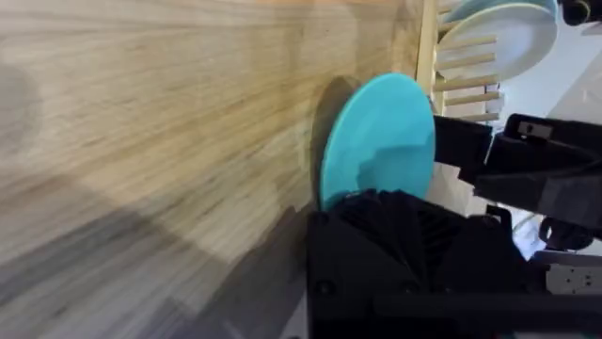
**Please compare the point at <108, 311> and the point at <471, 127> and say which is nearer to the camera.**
the point at <108, 311>

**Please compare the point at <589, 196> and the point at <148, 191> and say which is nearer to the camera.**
the point at <148, 191>

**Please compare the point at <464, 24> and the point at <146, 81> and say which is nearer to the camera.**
the point at <146, 81>

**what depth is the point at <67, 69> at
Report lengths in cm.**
8.2 centimetres

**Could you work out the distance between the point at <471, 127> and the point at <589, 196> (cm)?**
9.8 centimetres

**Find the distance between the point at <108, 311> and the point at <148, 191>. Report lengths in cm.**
3.3 centimetres

